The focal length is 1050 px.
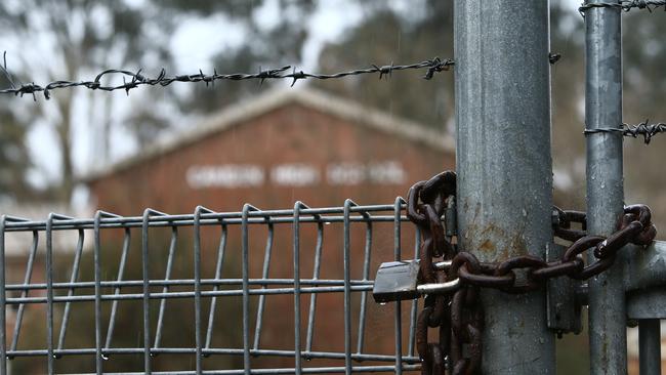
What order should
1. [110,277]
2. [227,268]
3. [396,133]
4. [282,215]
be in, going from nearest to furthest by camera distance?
[282,215], [110,277], [227,268], [396,133]

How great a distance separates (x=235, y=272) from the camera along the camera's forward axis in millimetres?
13977

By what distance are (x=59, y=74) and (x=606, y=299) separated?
23.7 metres

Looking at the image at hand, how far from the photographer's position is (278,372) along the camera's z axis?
246cm

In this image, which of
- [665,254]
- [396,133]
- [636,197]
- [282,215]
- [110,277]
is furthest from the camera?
[636,197]

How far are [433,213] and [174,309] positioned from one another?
1121 cm

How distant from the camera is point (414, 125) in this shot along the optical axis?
62.7 feet

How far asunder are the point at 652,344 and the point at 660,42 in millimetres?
22760

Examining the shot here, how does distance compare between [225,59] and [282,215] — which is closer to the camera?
[282,215]

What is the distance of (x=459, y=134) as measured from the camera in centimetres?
211

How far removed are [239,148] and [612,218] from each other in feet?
68.6

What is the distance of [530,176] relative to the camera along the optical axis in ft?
6.73

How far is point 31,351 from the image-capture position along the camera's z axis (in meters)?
2.69

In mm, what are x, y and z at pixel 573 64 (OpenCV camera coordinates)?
(4717, -2424, 20688)

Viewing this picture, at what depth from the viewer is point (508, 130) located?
2049 mm

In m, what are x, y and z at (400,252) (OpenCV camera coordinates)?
(0.15, 0.15, 2.37)

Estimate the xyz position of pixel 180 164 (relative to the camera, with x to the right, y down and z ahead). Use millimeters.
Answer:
(-3310, -502, 22922)

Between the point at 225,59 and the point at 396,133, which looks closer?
the point at 396,133

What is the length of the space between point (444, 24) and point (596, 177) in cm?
1844

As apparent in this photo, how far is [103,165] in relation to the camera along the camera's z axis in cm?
2312

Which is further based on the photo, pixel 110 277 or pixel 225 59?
pixel 225 59

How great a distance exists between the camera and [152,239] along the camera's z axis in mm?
14148

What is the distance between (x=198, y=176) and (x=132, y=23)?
4165 mm
